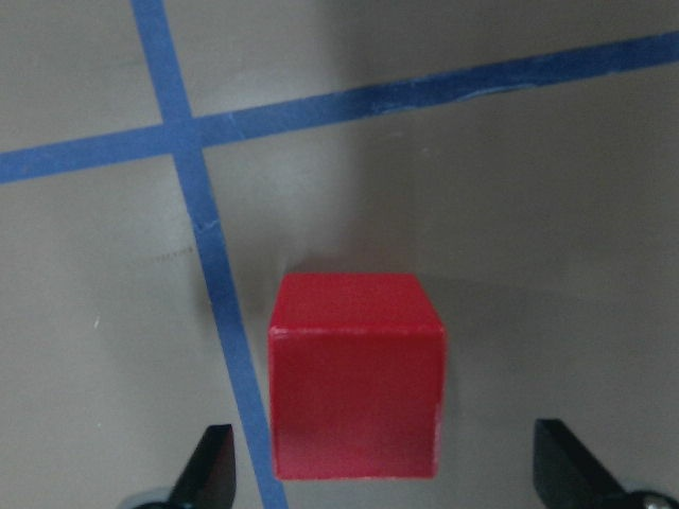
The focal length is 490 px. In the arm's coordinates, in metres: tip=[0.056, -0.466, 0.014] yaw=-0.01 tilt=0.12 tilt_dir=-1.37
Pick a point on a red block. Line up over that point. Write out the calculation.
Red block: at (357, 339)
Where the gripper would land: (380, 432)
Gap right in the image: about -0.008 m
Gap up in the image: about 0.039 m
Image right, in the arm's axes = (cos(yaw), sin(yaw)) = (cos(-0.01), sin(-0.01)) = (1.000, -0.010)
Image up, in the arm's axes = (-sin(yaw), cos(yaw)) = (0.010, 1.000)
Move = gap right * image right + gap up * image up = -0.008 * (1.000, -0.010) + 0.039 * (0.010, 1.000) = (-0.008, 0.039) m
New position = tip + move = (0.056, -0.466) + (-0.008, 0.039) = (0.048, -0.427) m
Length of the move = sqrt((-0.008)^2 + 0.039^2) = 0.040 m
Already lined up (within 0.02 m)? 0.040 >= 0.02, so no
